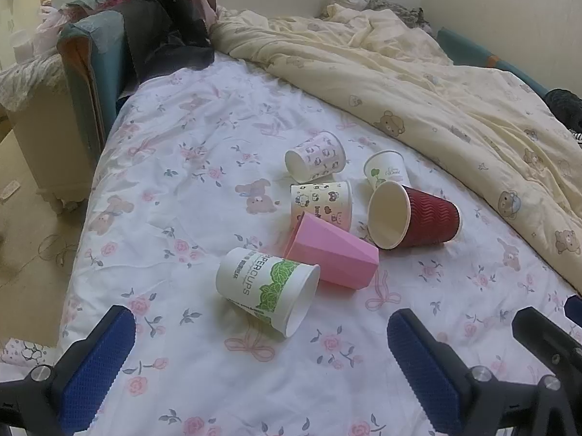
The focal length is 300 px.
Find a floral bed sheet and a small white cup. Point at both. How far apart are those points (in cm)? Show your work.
Floral bed sheet: at (313, 428), depth ≈ 21.2 cm
Small white cup: at (273, 288), depth ≈ 24.5 cm
Gap in the image plane ≈ 12.9 cm
Depth gap = 24.5 − 21.2 = 3.3 cm
Distance = √(gap in the image plane² + depth gap²) = √(12.9² + 3.3²) = 13.3 cm
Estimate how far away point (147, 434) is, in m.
0.182
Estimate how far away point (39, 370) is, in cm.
6.2
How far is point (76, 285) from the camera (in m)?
0.267
